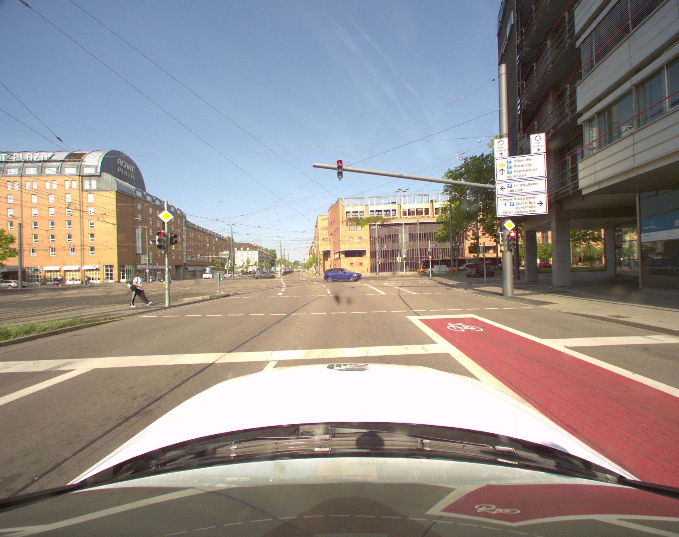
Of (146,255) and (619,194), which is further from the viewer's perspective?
(146,255)

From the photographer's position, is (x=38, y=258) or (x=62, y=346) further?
(x=38, y=258)

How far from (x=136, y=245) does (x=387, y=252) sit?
59.8 metres

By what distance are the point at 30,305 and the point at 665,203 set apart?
1248 inches

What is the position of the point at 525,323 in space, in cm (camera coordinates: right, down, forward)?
(482, 147, 674)

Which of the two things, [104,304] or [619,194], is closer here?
[619,194]

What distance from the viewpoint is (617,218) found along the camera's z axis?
1489 cm

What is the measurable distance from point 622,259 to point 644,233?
8.42 meters

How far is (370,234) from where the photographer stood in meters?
67.5

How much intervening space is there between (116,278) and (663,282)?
74.4 meters

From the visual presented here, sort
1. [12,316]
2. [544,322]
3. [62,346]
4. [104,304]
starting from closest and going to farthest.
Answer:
[62,346], [544,322], [12,316], [104,304]

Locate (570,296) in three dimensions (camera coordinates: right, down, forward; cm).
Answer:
(983, 125, 1106)

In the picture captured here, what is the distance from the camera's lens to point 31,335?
227 inches

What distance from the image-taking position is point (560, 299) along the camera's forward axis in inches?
410

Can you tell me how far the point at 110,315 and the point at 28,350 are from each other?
16.4 ft

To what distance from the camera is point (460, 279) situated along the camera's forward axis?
27.0 metres

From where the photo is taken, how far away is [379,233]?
216ft

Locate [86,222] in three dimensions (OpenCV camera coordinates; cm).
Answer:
(-5402, -918, 5327)

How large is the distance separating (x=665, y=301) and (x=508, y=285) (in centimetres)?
915

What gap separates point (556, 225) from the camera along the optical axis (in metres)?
14.6

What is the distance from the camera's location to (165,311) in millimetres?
9555

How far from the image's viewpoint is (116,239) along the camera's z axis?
53.6m

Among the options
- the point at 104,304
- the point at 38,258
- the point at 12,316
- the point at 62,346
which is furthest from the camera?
the point at 38,258
